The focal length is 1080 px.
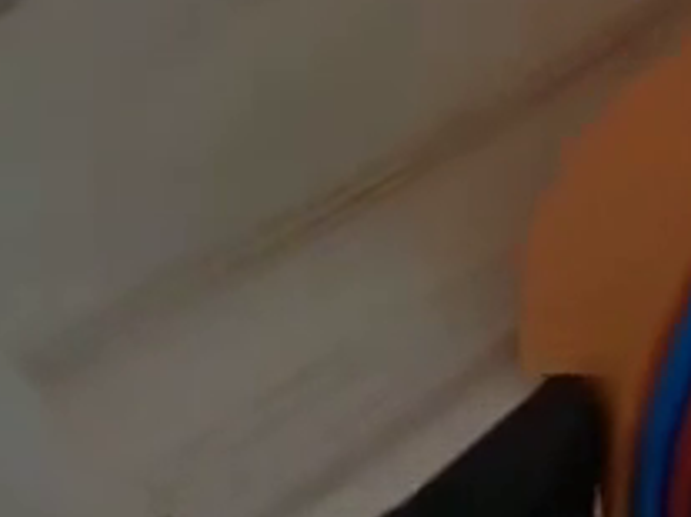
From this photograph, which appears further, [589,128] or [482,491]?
[589,128]

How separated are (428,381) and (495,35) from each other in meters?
0.046

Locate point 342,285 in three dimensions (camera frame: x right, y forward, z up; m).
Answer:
(0.000, 0.139, -0.003)

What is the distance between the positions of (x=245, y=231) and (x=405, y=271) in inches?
0.78

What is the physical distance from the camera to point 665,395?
90 mm

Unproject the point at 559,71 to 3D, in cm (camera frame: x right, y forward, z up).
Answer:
(2.6, 13.3, 2.3)

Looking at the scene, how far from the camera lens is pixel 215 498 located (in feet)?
0.479

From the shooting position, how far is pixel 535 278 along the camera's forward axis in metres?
0.136

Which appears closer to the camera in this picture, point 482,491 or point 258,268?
point 482,491

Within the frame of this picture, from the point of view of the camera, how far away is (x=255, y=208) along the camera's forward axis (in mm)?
134

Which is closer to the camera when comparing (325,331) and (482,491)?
(482,491)

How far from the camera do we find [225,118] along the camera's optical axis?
0.427ft

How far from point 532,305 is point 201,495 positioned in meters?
0.048

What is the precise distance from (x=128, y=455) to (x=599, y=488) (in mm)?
66

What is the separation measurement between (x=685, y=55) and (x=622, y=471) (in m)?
0.060

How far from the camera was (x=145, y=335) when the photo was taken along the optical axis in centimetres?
13.8

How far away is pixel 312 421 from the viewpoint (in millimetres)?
144

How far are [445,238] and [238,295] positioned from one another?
0.026 meters

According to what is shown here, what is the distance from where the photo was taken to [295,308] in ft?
0.456

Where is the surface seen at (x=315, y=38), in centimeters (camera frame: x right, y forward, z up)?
(-0.3, 12.8, 2.5)

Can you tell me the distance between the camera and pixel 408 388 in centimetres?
14.5
